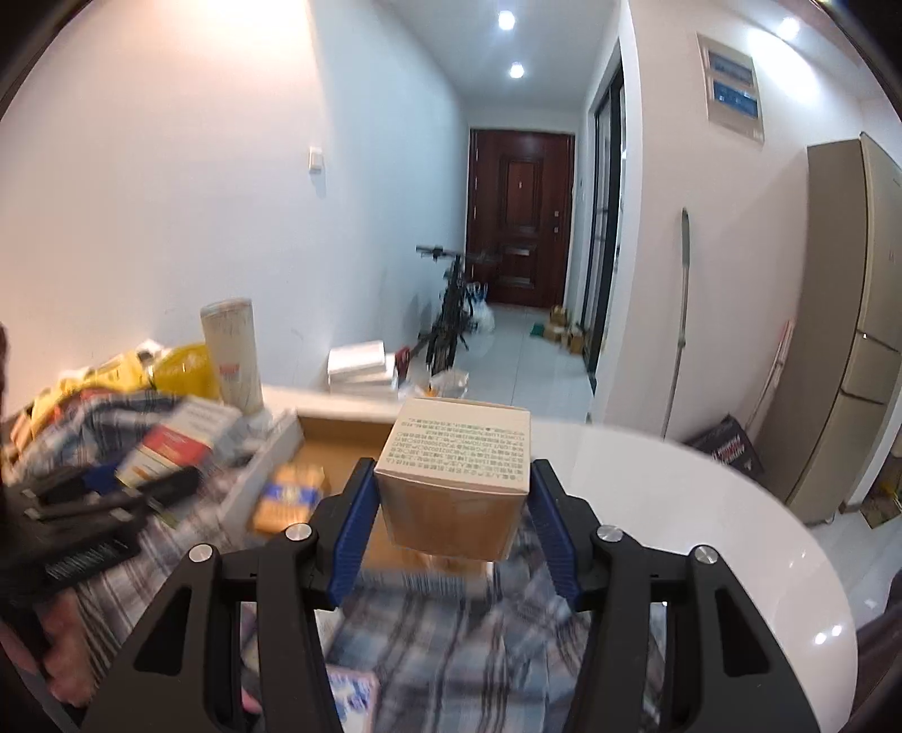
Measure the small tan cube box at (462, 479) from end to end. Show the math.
Real span: about 4.8 cm
Edge pixels: (376, 468), (528, 488)
Span in the image = sqrt((528 - 376)^2 + (488 - 468)^2) = 153 px
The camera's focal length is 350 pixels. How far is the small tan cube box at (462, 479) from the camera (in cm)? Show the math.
Distance = focal length * real span / span in the image = 350 * 4.8 / 153 = 11.0 cm
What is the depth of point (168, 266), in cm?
62.0
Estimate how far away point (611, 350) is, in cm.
146.3
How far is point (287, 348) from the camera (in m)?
1.184
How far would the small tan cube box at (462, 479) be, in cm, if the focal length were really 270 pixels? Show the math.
Distance = focal length * real span / span in the image = 270 * 4.8 / 153 = 8.5 cm
